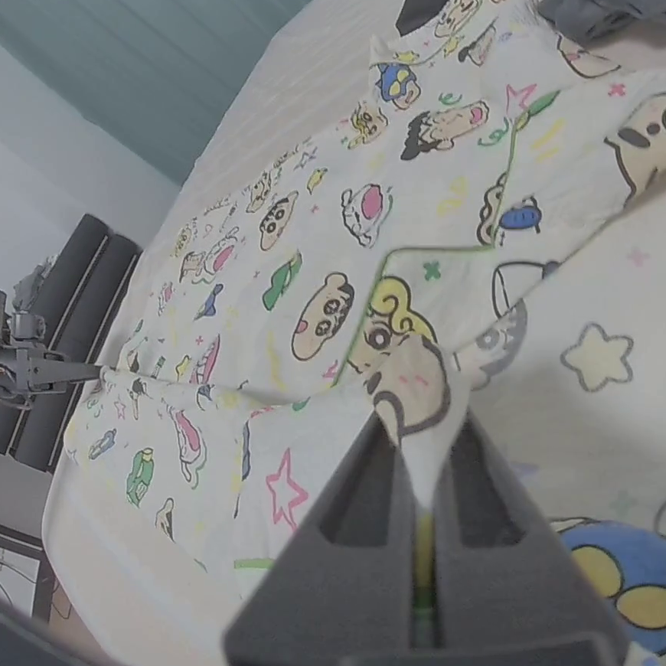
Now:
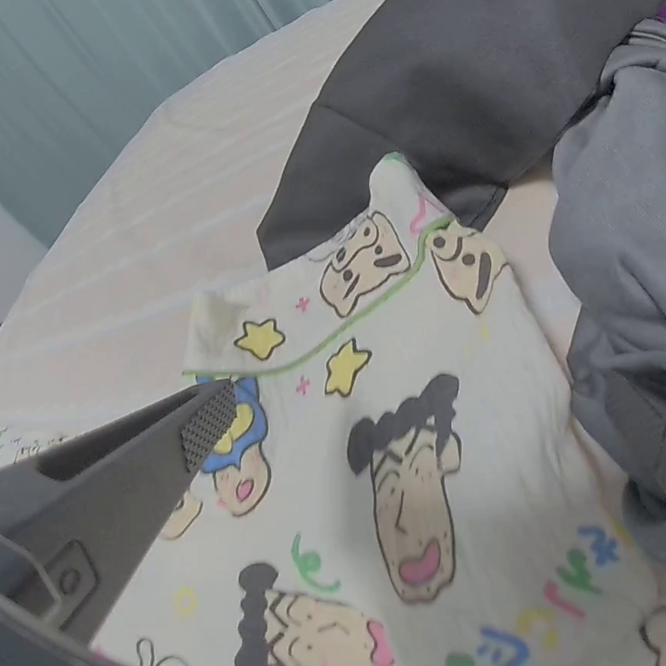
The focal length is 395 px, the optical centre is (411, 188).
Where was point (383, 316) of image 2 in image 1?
[468, 26]
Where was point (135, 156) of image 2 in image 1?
[269, 65]
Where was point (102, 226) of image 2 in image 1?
[261, 102]
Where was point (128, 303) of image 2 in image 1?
[306, 109]
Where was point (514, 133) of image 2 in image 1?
out of view
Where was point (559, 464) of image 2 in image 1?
[528, 12]
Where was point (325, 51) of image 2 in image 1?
out of view
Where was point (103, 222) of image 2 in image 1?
[260, 101]
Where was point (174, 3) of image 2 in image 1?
out of view
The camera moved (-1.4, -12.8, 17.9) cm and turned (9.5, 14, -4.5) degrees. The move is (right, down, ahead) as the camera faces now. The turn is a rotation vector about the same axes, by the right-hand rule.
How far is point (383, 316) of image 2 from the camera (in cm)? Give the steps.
Match in image 1: (468, 26)
Lens distortion: too large to triangulate
Estimated depth ≈ 14.9 cm
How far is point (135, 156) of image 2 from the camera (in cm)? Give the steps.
Match in image 1: (269, 65)
Lens distortion: too large to triangulate
Estimated depth ≈ 67.1 cm
